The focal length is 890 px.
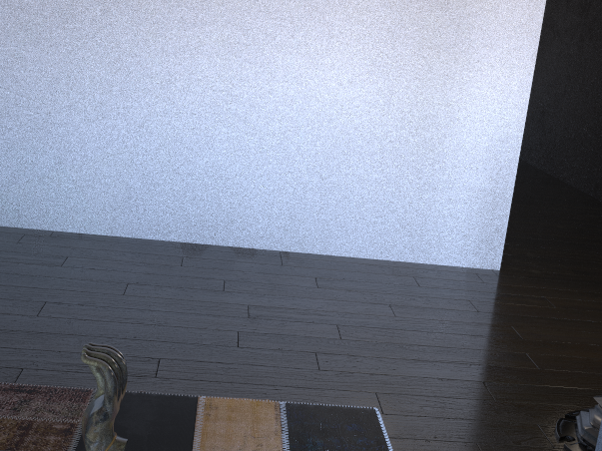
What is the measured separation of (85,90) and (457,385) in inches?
86.4

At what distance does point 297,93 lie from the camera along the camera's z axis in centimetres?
408

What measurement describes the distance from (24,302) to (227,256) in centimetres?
110

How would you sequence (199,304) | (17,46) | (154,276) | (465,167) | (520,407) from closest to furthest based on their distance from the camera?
(520,407), (199,304), (154,276), (17,46), (465,167)

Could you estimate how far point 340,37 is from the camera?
404 cm

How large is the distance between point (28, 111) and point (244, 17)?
1051mm

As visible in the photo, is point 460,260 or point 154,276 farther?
point 460,260

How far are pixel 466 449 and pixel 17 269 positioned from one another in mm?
1982

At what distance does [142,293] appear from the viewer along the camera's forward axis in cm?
340

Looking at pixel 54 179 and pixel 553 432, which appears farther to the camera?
pixel 54 179

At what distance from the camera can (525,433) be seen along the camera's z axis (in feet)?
8.32

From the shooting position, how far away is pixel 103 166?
162 inches

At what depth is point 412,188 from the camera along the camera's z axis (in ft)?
13.9

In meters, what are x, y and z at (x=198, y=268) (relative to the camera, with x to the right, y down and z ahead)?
(-0.44, 0.19, 3.81)

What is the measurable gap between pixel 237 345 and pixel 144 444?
0.79 metres

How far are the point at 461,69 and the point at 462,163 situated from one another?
0.44 metres

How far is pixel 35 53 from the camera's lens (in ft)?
13.0

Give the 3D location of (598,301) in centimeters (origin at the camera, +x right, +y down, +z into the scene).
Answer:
(136, 35, 399)

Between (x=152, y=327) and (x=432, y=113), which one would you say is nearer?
(x=152, y=327)

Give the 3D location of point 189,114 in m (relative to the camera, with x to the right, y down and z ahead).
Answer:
(-0.51, -0.51, 4.07)

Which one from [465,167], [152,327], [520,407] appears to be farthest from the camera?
[465,167]

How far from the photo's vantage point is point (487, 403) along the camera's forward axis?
2720 millimetres

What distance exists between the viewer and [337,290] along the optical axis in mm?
3717
